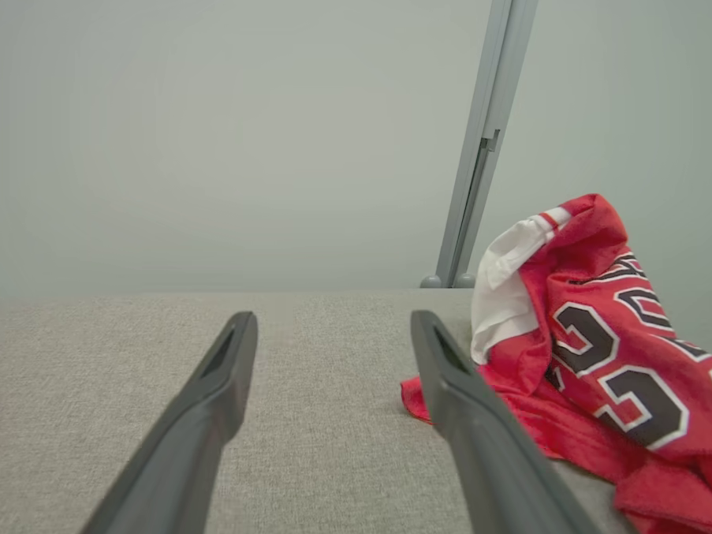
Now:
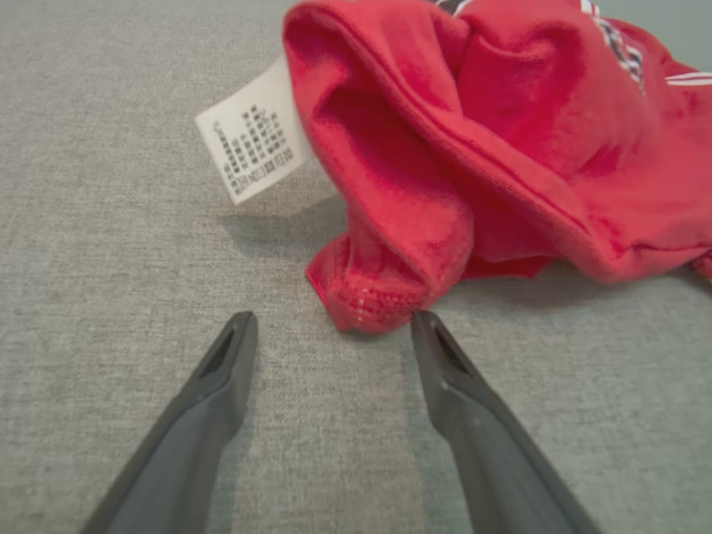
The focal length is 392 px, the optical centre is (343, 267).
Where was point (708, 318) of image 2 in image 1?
out of view
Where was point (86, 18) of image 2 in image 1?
[119, 353]
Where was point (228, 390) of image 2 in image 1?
on the gripper
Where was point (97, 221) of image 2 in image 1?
out of view
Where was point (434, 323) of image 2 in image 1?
on the gripper
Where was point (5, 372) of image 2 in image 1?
out of view
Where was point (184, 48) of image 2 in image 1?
hidden
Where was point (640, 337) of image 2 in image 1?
out of view
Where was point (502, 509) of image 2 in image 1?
on the gripper
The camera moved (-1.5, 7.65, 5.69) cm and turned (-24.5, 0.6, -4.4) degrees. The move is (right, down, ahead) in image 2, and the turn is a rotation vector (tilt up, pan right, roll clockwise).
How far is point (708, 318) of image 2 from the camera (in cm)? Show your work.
In image 1: out of view, so can't triangulate
Estimated depth ≈ 13.4 cm
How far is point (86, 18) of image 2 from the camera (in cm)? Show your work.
In image 1: (119, 353)
Lens distortion: too large to triangulate
Estimated depth ≈ 22.5 cm
